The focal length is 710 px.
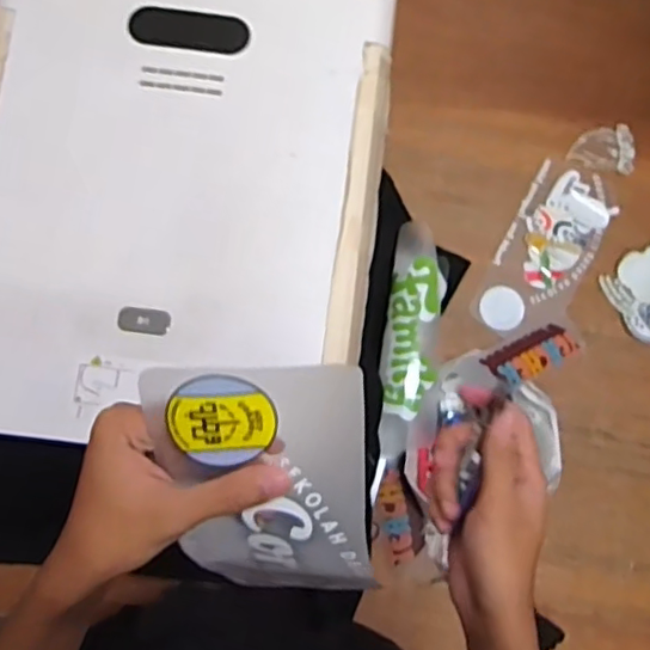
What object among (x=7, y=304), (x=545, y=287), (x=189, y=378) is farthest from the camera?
(x=545, y=287)

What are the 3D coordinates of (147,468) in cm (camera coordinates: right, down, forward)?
(-8.9, 7.2, 34.7)

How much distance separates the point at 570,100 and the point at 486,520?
68.5 cm

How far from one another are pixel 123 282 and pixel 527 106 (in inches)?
22.75

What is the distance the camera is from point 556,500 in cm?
80.9

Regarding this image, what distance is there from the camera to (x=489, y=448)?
1.457 ft

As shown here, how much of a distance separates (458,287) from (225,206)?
1.071 ft

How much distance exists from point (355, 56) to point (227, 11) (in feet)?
0.456

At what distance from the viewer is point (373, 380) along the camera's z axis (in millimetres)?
799

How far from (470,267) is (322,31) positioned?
1.056ft

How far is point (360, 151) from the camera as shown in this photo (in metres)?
0.717

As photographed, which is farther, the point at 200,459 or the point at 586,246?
the point at 586,246

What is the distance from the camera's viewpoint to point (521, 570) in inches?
16.69

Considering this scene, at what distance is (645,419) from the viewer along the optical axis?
0.850 m

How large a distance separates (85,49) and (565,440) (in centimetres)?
67.4

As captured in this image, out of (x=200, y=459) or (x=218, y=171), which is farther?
(x=218, y=171)

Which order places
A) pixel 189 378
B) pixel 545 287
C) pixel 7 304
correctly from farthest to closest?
1. pixel 545 287
2. pixel 7 304
3. pixel 189 378

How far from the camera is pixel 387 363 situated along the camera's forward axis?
0.795m

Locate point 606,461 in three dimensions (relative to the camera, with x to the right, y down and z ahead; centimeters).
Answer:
(32.9, 16.1, 83.1)

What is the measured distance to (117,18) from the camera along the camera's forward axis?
2.370 feet

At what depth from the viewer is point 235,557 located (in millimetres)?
392

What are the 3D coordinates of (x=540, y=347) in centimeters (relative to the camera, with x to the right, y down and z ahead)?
(24.9, 2.7, 82.9)
